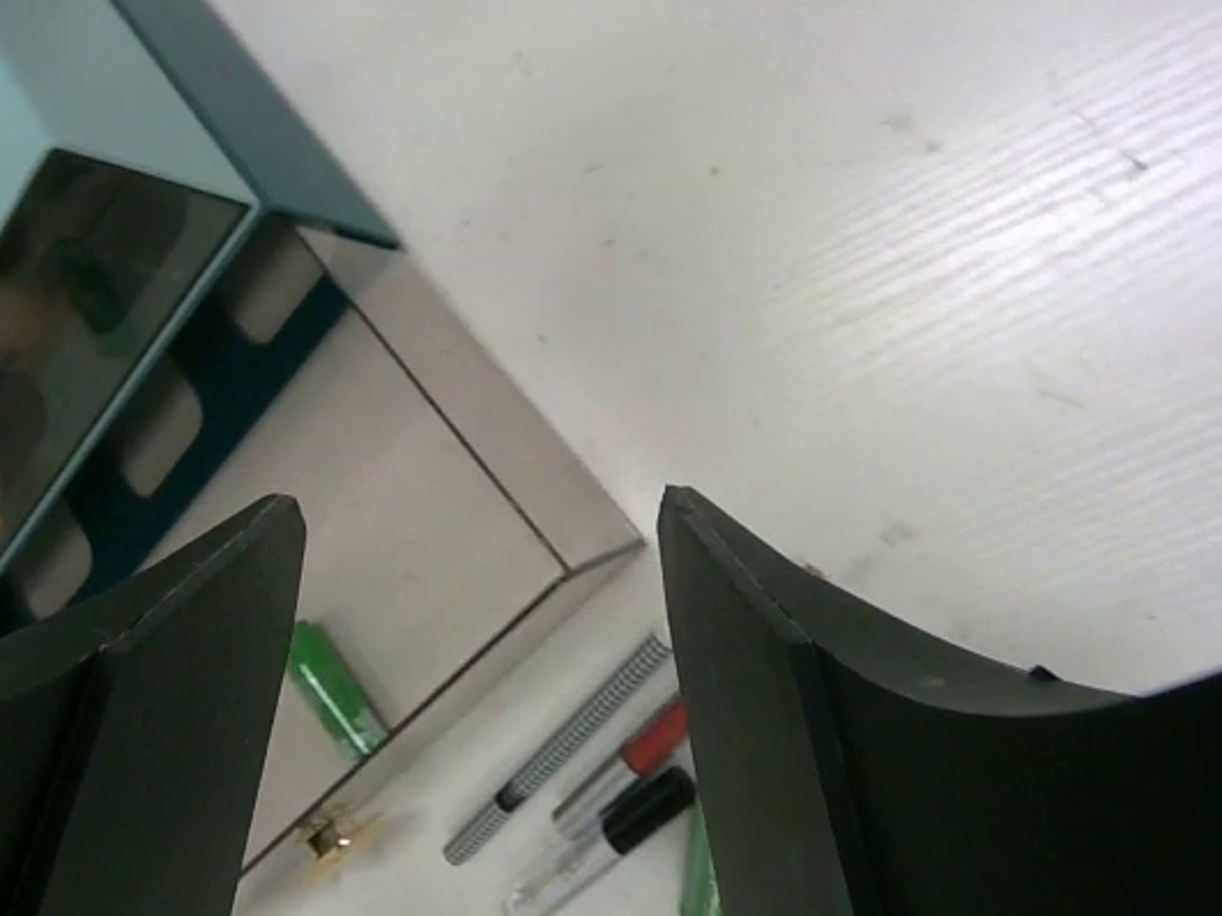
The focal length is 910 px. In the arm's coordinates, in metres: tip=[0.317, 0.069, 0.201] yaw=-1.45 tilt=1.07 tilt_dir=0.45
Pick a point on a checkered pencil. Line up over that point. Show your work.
Checkered pencil: at (564, 753)
Going straight down, the gripper lands at: (772, 495)
Error right in the image ~ -0.079 m
Error up in the image ~ -0.093 m
Image right, in the arm's axes = (cos(yaw), sin(yaw)) = (cos(-1.45), sin(-1.45)) = (0.121, -0.993)
Image up, in the arm's axes = (-sin(yaw), cos(yaw)) = (0.993, 0.121)
Move = error right * image right + error up * image up = -0.079 * (0.121, -0.993) + (-0.093) * (0.993, 0.121) = (-0.102, 0.067) m
Target = tip + move = (0.317, 0.069) + (-0.102, 0.067) = (0.215, 0.136) m
Distance to move = sqrt((-0.102)**2 + 0.067**2) = 0.122 m
Lined up before moving (within 0.02 m)? 0.122 >= 0.02, so no
